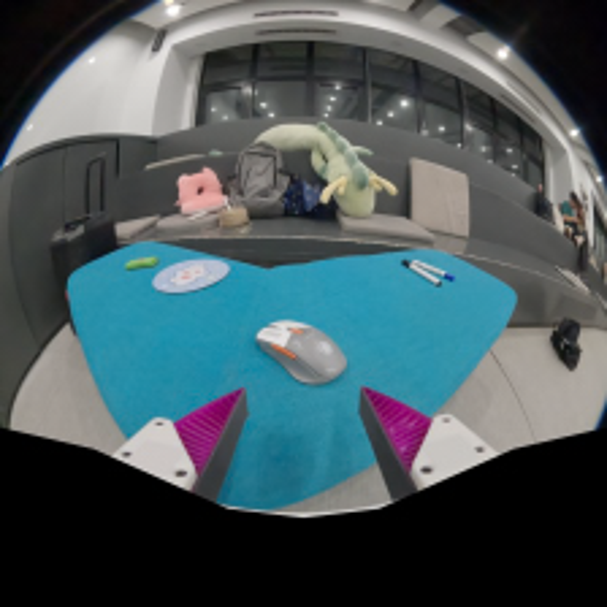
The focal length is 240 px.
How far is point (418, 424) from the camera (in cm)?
10.2
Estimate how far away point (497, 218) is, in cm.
127.5
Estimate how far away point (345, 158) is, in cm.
101.8
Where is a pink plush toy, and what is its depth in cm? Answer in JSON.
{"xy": [199, 193], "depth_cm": 125.9}
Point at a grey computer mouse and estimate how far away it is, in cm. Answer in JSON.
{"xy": [304, 350], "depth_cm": 27.1}
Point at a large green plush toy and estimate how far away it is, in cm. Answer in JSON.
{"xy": [353, 185], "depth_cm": 100.9}
